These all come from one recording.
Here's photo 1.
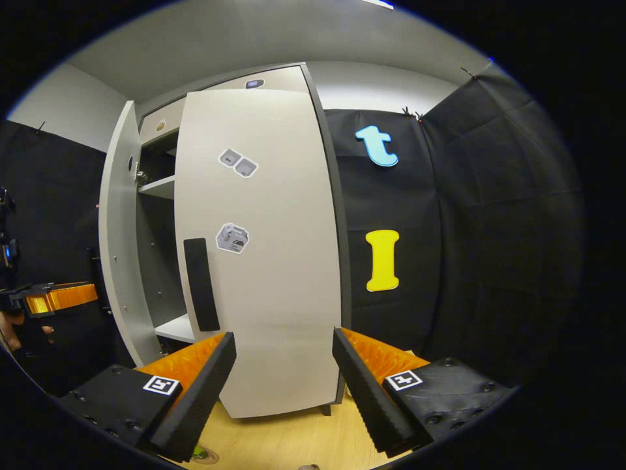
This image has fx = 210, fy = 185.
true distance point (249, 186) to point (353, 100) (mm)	1368
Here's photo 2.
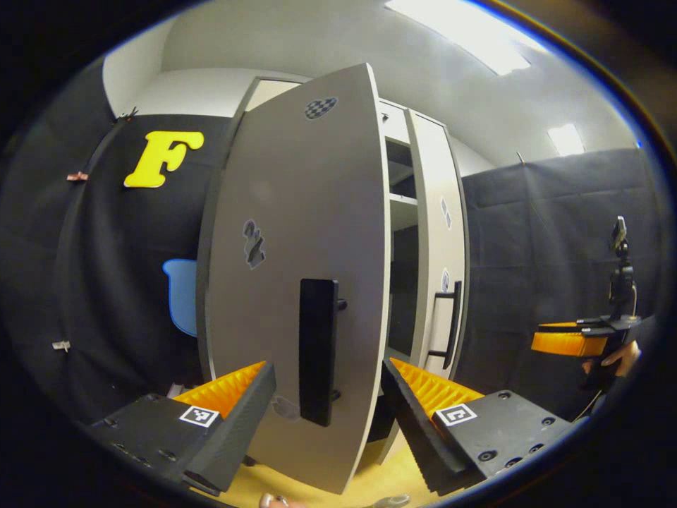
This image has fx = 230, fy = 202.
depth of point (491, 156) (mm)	1997
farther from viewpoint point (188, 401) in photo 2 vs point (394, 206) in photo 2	point (394, 206) in photo 2
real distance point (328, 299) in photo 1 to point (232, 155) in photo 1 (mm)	328
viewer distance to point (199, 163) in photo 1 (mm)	307
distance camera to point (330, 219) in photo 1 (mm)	351
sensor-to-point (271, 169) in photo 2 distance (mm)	250
